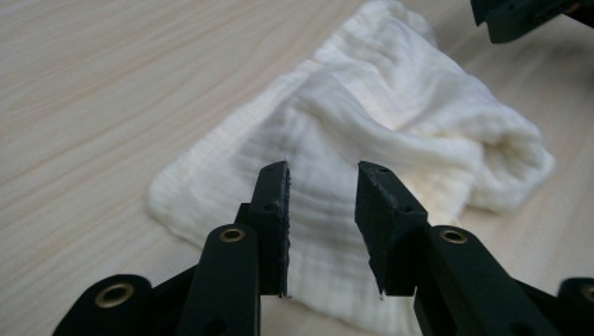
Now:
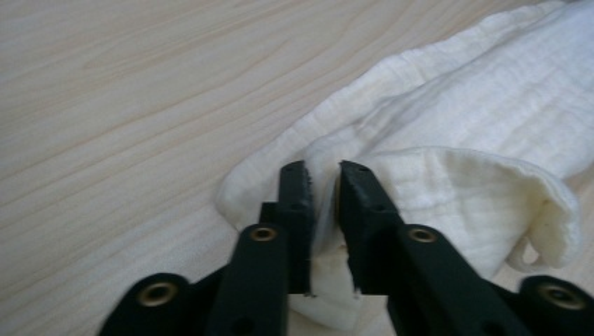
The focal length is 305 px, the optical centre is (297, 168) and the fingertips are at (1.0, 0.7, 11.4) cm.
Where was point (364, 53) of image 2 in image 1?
[269, 72]
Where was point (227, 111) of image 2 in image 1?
[149, 134]
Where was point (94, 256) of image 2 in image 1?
[35, 274]
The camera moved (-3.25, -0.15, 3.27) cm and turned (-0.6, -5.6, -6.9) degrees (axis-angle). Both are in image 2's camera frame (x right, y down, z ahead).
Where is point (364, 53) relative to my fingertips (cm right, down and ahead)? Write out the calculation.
In image 1: (269, 72)
Lens distortion: small
Without the rotation = (269, 72) rotated by (0.6, 5.6, 6.9) degrees = (311, 68)
Parallax in x = 311 - 364 = -53 px
Pixels from centre = 311 - 297 = 14 px
Depth = (focal length * move right - pixels from centre * move ahead) / parallax = (305 * (-3.25) - 14 * 3.27) / (-53) = (-991.25 - 45.78) / (-53) = -1037.03 / (-53) = 19.6 cm
Right of the camera = (x - centre x) * depth / focal length = (364 - 297) * 19.6 / 305 = 4.3 cm
Down from the camera = (y - centre y) * depth / focal length = (53 - 168) * 19.6 / 305 = -7.4 cm
Offset = (right, down, depth) - fingertips = (4.3, -7.4, 19.6) - (1.0, 0.7, 11.4) = (3.3, -8.1, 8.2) cm
Is that point where the fingertips would close? no
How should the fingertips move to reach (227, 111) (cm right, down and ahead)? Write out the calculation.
In image 1: (149, 134)
Lens distortion: small
Without the rotation = (149, 134) rotated by (0.6, 5.6, 6.9) degrees = (189, 117)
Parallax in x = 189 - 227 = -38 px
Pixels from centre = 189 - 297 = -108 px
Depth = (focal length * move right - pixels from centre * move ahead) / parallax = (305 * (-3.25) - (-108) * 3.27) / (-38) = (-991.25 - (-353.16)) / (-38) = -638.09 / (-38) = 16.8 cm
Right of the camera = (x - centre x) * depth / focal length = (227 - 297) * 16.8 / 305 = -3.9 cm
Down from the camera = (y - centre y) * depth / focal length = (111 - 168) * 16.8 / 305 = -3.1 cm
Offset = (right, down, depth) - fingertips = (-3.9, -3.1, 16.8) - (1.0, 0.7, 11.4) = (-4.9, -3.8, 5.4) cm
Is that point where the fingertips would close? no
